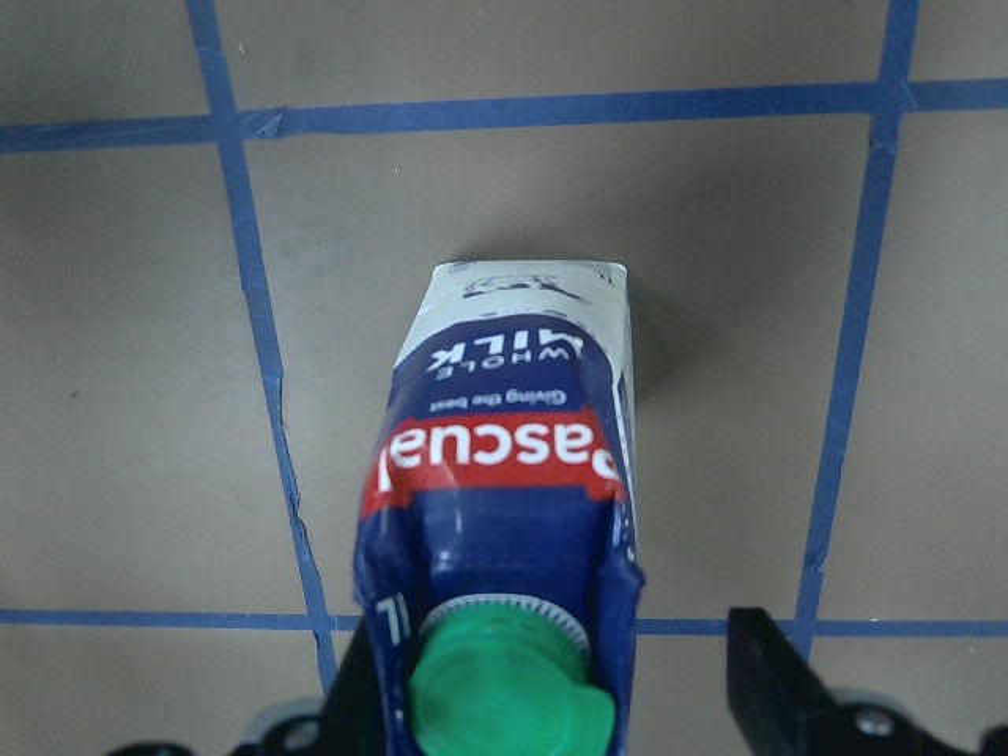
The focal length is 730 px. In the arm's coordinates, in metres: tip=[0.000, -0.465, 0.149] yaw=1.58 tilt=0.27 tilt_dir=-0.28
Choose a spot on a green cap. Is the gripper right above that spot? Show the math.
Green cap: at (498, 689)
Spot straight below the gripper: (563, 382)
Gap right in the image ≈ -0.011 m
Gap up in the image ≈ 0.020 m (as if seen from straight overhead; perspective puts the point's pixel below the landing spot)
Image right, in the arm's axes = (cos(yaw), sin(yaw)) = (cos(1.58), sin(1.58)) = (-0.009, 1.000)
Image up, in the arm's axes = (-sin(yaw), cos(yaw)) = (-1.000, -0.009)
Move = gap right · image right + gap up · image up = -0.011 · (-0.009, 1.000) + 0.020 · (-1.000, -0.009) = (-0.020, -0.011) m
Target = tip + move = (0.000, -0.465) + (-0.020, -0.011) = (-0.020, -0.476) m
Length of the move = √((-0.020)² + (-0.011)²) = 0.023 m
Lined up (within 0.02 m)? 0.023 ≥ 0.02, so no
